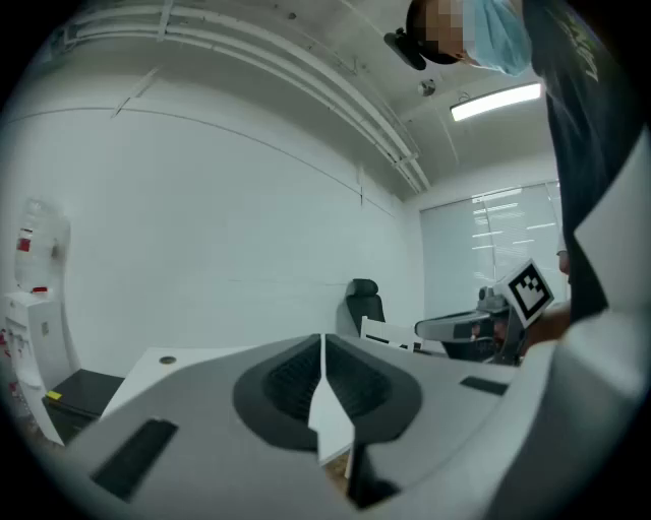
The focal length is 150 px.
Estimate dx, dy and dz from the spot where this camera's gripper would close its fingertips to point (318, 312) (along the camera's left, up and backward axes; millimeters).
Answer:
(55, -367, -1075)

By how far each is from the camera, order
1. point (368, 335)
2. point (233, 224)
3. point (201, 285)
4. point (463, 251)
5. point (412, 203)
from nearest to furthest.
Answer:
point (201, 285) < point (233, 224) < point (368, 335) < point (463, 251) < point (412, 203)

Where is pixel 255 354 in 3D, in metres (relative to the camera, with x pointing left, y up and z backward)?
(0.036, -0.050, -0.069)

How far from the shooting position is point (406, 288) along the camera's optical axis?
232.0 cm

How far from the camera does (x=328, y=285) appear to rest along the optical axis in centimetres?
127.7

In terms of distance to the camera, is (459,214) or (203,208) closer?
(203,208)

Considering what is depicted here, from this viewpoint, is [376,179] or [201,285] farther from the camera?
[376,179]

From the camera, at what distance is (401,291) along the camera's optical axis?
2.18 metres

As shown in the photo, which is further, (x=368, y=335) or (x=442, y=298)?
(x=442, y=298)

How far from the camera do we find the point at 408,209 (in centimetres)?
260.5

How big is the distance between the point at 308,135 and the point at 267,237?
119.4 cm

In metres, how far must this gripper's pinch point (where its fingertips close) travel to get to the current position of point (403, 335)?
0.83

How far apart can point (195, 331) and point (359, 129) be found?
2.22 metres

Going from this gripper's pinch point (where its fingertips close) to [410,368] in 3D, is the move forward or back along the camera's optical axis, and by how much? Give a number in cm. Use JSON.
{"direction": "back", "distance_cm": 5.5}

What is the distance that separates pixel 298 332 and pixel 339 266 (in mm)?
662

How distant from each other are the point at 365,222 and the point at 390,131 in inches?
43.70

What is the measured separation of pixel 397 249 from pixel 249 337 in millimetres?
2201

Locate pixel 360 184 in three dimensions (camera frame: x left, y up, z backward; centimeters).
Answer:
(-44.7, 94.7, -177.7)

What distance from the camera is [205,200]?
29.06 inches

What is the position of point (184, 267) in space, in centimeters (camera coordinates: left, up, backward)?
(74.7, -4.2, -65.1)

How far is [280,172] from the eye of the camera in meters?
1.08

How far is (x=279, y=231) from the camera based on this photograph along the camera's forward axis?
3.413 feet

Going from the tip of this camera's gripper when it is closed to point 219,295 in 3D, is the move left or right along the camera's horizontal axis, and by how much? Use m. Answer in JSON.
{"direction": "left", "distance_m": 0.604}

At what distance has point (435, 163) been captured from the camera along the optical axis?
2.22m

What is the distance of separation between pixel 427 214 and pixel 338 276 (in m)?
2.17

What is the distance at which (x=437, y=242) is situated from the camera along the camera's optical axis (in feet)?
7.17

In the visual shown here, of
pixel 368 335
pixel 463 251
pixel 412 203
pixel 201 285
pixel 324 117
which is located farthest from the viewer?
pixel 412 203
